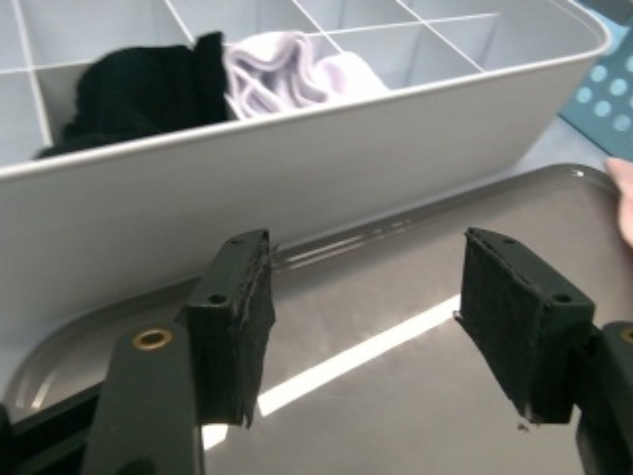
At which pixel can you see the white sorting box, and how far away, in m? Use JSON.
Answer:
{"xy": [200, 187], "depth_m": 0.130}

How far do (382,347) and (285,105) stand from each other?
101mm

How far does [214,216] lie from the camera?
0.474 ft

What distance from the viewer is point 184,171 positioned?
0.398ft

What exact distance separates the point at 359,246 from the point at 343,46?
100 mm

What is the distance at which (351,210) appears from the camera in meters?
0.19

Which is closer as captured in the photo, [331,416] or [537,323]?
[537,323]

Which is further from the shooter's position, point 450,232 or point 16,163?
point 450,232

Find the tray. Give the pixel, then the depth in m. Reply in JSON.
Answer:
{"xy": [378, 335], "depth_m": 0.169}

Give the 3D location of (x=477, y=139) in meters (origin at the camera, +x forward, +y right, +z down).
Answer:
(0.191, 0.073, -0.044)

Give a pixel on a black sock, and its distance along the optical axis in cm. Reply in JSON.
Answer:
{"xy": [141, 90], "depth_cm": 14.7}

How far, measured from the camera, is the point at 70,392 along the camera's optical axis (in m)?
0.14

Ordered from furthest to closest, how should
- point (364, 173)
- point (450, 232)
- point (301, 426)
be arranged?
point (450, 232)
point (364, 173)
point (301, 426)

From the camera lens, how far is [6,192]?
0.10 meters

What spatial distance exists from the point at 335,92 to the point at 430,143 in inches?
1.74

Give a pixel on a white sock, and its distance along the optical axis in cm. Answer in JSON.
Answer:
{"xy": [289, 68], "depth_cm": 17.1}

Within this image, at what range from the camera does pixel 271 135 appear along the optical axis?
127 mm

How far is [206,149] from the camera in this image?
0.389 feet

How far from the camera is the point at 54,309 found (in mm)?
145

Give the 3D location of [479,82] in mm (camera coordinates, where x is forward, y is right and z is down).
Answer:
(156, 60, -57)

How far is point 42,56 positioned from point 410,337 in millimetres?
225
